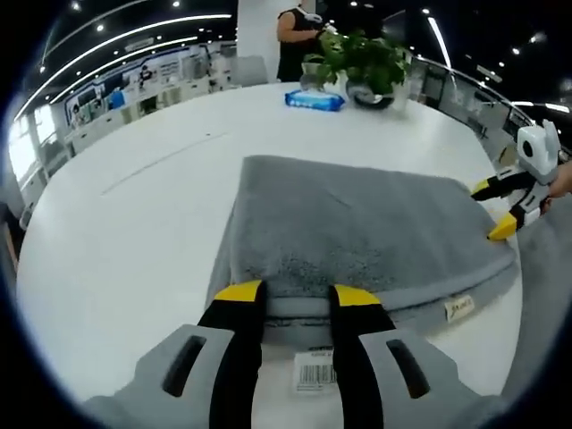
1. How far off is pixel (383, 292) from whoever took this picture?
I'd estimate 0.110 metres.
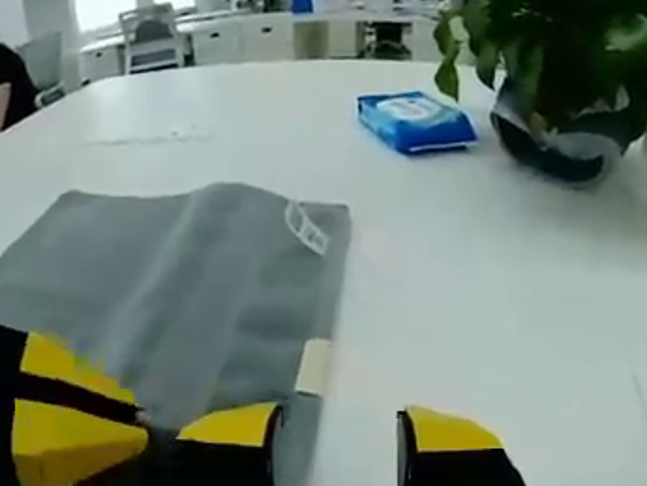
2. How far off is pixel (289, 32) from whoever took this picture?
I'd estimate 2.441 metres.
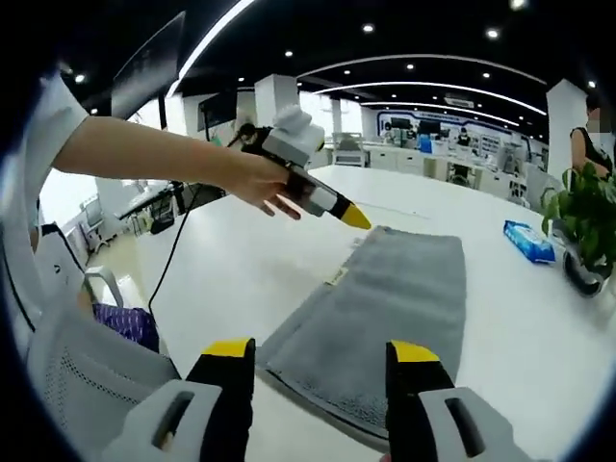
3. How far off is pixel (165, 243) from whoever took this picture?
I'd estimate 0.442 metres.
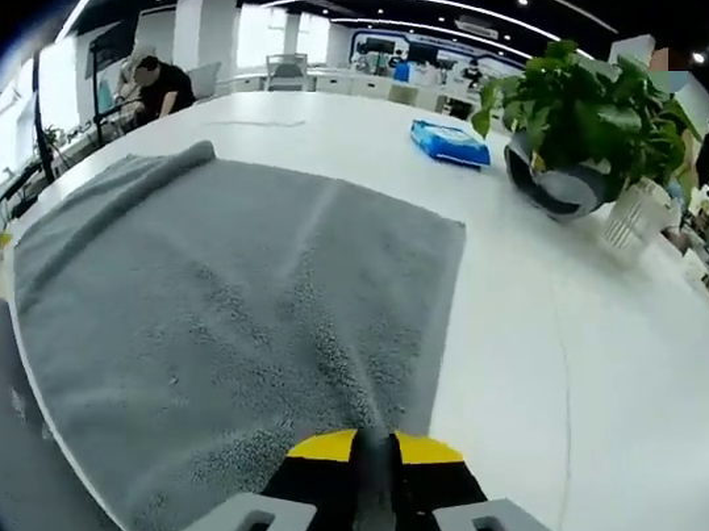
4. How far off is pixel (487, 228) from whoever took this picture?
I'd estimate 0.269 metres.
